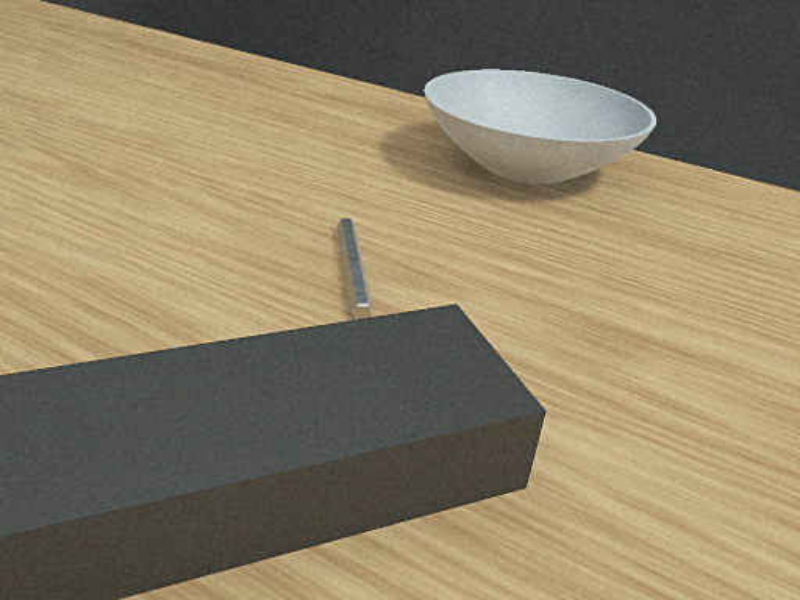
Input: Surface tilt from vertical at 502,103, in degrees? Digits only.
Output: 44
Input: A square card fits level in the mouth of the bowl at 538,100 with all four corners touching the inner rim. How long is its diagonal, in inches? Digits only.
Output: 5.6
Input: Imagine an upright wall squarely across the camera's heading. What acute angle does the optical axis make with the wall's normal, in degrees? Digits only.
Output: 32
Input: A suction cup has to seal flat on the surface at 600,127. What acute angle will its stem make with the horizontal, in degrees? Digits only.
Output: 45
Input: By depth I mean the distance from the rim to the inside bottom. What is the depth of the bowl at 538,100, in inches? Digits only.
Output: 1.7
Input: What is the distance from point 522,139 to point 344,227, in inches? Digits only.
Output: 4.6
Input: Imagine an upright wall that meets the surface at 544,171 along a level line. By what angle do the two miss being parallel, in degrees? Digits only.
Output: 49
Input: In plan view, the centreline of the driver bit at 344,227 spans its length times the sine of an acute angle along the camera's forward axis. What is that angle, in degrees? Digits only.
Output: 81
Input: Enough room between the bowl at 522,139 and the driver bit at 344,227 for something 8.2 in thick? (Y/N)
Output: N
